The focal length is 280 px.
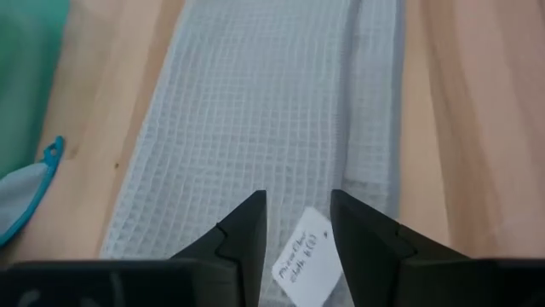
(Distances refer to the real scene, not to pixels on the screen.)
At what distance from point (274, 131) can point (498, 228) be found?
0.15 m

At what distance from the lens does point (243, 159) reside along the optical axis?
19.9 cm

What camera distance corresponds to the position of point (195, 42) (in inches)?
9.87

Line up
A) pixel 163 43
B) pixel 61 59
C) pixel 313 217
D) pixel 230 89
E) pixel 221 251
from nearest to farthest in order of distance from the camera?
pixel 221 251 → pixel 313 217 → pixel 230 89 → pixel 163 43 → pixel 61 59

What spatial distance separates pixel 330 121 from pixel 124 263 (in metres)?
0.17

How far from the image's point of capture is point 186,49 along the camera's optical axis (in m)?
0.25

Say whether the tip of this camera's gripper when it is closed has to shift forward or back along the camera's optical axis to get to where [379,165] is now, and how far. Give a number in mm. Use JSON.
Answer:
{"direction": "forward", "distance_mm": 66}

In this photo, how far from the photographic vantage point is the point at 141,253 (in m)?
0.19

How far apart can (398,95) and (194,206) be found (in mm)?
162

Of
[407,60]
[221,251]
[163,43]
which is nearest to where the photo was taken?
[221,251]

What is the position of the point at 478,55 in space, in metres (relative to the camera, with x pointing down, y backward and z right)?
(-0.068, -0.186, 0.139)

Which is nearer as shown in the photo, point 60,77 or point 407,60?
point 407,60

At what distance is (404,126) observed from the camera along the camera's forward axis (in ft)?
0.59

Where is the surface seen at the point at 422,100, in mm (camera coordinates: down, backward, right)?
(-37, -184, 100)

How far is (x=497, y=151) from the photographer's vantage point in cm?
16.3

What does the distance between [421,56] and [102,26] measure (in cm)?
31.0

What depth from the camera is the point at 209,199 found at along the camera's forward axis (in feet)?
0.64

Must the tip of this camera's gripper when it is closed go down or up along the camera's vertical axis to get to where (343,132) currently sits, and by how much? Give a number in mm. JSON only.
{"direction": "up", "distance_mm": 35}

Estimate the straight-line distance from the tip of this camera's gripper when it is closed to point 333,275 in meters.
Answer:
0.08

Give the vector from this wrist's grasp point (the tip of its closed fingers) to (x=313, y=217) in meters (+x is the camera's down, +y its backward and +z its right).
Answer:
(0.020, -0.065, 0.015)

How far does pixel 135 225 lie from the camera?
20.0 cm

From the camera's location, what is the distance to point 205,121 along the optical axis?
8.57 inches

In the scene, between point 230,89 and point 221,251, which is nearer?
point 221,251

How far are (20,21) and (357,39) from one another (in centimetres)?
30.7

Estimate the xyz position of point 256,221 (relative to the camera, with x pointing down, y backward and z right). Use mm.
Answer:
(18, -77, -5)

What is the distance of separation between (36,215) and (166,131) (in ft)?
0.42

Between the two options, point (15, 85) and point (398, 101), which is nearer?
point (398, 101)
